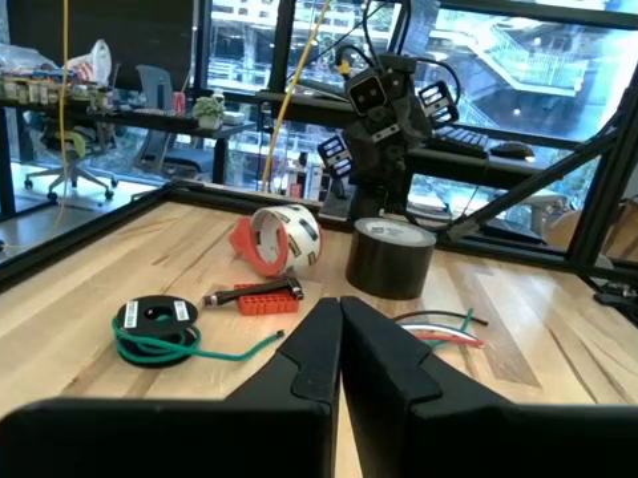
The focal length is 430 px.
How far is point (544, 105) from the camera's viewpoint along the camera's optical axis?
3263 mm

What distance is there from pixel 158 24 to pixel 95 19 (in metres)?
0.51

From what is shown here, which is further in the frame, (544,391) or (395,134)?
(395,134)

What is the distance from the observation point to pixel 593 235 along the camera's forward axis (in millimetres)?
723

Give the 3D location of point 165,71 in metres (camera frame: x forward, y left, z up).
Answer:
(3.012, 1.100, 1.203)

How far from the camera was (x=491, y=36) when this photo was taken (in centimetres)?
317.2

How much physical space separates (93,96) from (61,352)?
2.17 metres

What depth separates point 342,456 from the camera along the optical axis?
0.982 feet

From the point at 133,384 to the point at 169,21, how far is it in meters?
3.51

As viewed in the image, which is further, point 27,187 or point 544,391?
point 27,187

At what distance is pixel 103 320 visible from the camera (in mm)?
401

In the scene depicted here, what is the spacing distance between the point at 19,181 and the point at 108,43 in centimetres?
128.4

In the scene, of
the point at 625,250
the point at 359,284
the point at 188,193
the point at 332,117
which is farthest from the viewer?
the point at 625,250

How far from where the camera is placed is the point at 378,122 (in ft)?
1.88

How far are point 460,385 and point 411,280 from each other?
19.29 inches

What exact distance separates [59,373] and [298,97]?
0.96m

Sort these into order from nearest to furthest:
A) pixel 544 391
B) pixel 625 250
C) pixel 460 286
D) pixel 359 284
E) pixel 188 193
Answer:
pixel 544 391 → pixel 359 284 → pixel 460 286 → pixel 188 193 → pixel 625 250

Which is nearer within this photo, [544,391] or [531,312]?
[544,391]

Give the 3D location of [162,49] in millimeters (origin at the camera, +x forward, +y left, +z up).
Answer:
(3254, 1210, 1466)

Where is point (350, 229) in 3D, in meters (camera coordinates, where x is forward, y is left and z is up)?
(0.765, -0.054, 0.017)

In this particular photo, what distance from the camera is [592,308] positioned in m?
0.61

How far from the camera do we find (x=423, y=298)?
1.848 ft

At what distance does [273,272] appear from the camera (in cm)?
52.7
